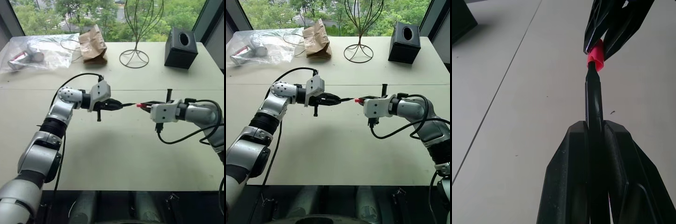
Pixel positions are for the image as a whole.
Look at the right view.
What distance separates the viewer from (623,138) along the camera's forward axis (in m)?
0.070

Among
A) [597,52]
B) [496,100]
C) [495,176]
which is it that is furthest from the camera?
[496,100]

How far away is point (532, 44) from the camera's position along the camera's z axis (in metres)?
0.324

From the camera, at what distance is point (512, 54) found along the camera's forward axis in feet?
1.036

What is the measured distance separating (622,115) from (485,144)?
0.148 meters

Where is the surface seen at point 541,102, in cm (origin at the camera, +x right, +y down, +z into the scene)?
(-2.6, -1.1, 22.5)

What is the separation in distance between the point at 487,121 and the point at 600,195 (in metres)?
0.189

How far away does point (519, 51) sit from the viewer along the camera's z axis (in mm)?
317

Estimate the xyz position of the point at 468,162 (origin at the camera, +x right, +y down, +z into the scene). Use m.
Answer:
(-0.098, 0.052, 0.194)

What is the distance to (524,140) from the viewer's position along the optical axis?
0.195 m

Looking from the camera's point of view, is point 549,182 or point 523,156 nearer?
point 549,182

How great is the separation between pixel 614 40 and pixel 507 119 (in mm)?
151

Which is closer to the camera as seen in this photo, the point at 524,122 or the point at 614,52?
the point at 614,52

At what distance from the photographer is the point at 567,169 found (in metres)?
0.061

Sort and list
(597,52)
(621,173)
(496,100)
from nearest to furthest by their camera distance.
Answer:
(621,173)
(597,52)
(496,100)

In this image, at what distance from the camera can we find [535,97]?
234 millimetres

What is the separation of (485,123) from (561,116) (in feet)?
0.310

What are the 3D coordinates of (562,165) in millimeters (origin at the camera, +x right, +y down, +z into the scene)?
(0, 19, 64)

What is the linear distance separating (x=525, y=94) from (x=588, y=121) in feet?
0.540

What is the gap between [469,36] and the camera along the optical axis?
1.318 ft

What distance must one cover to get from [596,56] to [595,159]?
0.070 m

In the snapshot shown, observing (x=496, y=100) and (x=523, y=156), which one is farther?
(x=496, y=100)

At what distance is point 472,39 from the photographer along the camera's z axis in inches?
15.25
